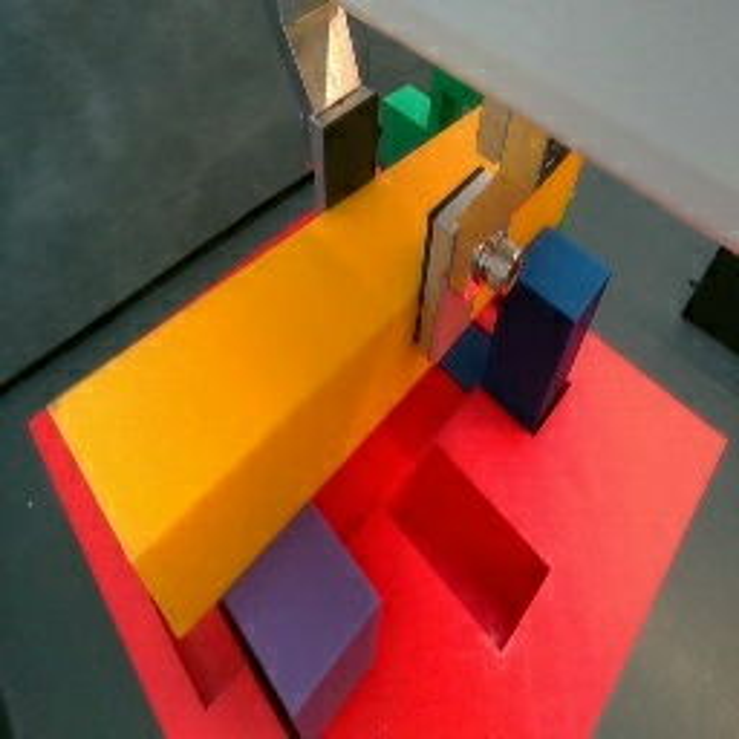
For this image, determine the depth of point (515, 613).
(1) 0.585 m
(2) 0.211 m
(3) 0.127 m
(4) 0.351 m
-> (2)
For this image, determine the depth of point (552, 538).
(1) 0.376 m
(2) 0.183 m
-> (2)
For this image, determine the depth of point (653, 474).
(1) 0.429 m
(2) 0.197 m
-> (2)
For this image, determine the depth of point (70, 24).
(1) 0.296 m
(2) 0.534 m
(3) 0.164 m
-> (1)
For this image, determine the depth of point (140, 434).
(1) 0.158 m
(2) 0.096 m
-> (2)
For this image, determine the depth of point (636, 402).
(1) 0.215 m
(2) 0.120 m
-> (1)
